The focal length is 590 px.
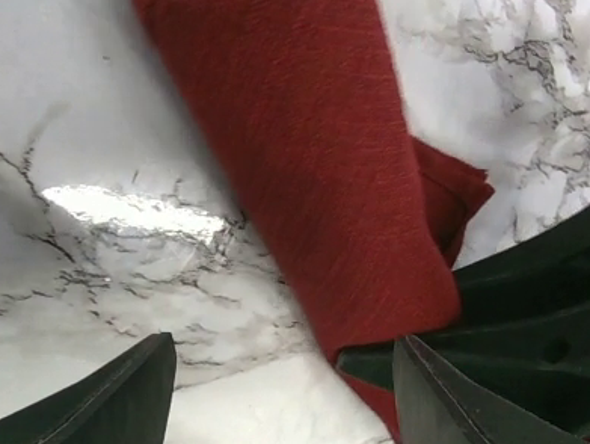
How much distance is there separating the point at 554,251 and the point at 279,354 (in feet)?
0.35

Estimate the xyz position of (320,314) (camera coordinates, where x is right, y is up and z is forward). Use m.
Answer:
(0.009, -0.032, 0.202)

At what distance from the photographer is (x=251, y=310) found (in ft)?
0.69

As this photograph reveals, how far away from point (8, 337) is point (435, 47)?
165mm

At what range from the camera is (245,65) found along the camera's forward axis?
0.14 m

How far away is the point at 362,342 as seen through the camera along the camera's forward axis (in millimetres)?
207

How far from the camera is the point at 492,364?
0.18 m

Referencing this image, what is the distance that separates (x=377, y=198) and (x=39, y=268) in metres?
0.09

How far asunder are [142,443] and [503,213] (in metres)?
0.21

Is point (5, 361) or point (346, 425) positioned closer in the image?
point (5, 361)

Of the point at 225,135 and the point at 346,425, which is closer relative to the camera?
the point at 225,135

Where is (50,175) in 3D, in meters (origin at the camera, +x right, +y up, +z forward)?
(-0.061, 0.011, 0.151)

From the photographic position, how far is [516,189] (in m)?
0.28

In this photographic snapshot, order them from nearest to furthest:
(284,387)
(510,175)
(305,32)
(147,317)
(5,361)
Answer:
(305,32) → (5,361) → (147,317) → (284,387) → (510,175)

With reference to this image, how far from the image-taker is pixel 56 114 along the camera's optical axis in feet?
0.48

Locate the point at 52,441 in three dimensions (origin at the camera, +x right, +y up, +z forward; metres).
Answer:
(-0.034, -0.031, 0.080)

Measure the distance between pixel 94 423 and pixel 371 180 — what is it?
0.329ft

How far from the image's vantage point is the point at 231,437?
0.23m

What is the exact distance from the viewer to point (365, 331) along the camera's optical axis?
20.2 centimetres

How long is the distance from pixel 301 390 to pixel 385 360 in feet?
0.18

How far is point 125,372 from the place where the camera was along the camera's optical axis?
113 millimetres

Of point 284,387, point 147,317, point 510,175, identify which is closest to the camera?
point 147,317

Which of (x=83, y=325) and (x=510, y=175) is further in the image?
(x=510, y=175)
